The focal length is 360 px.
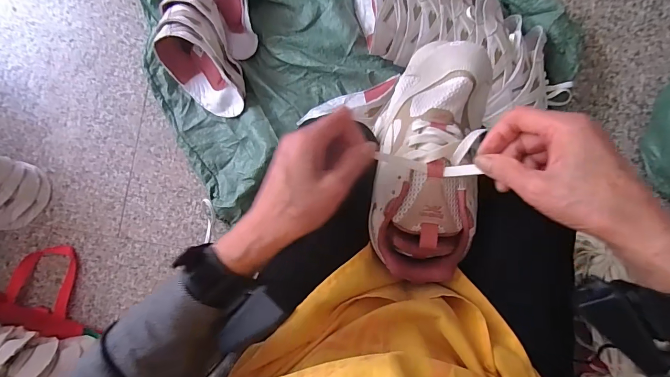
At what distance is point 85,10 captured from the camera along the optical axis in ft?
2.635

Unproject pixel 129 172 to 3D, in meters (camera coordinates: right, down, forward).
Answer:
(-0.448, -0.035, 0.777)

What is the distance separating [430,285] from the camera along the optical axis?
37.6 cm

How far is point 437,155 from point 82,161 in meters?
0.785

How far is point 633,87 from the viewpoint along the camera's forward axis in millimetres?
697

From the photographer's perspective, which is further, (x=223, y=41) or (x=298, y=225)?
(x=223, y=41)

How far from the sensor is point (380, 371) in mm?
218

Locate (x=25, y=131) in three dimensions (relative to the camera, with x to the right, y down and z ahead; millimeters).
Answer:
(-687, -127, 792)

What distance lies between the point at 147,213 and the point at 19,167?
26.6 cm

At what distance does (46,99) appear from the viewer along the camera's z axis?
0.793m

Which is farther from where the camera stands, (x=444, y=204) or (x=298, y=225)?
(x=444, y=204)

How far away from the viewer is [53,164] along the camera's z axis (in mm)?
785

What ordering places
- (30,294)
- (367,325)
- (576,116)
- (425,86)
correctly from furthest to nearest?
(30,294), (425,86), (367,325), (576,116)

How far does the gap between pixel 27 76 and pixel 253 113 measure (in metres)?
0.528

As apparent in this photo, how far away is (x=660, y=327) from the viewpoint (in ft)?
0.781

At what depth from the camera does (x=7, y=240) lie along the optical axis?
2.521 ft

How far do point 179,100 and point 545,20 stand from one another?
0.754 meters

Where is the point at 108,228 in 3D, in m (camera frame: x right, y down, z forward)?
(-0.487, 0.086, 0.768)

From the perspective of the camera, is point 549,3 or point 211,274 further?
point 549,3

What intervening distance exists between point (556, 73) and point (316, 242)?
0.572 m

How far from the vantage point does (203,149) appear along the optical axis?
2.511 ft

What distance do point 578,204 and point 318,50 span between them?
2.049 feet

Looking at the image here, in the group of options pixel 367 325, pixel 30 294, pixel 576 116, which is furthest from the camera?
pixel 30 294
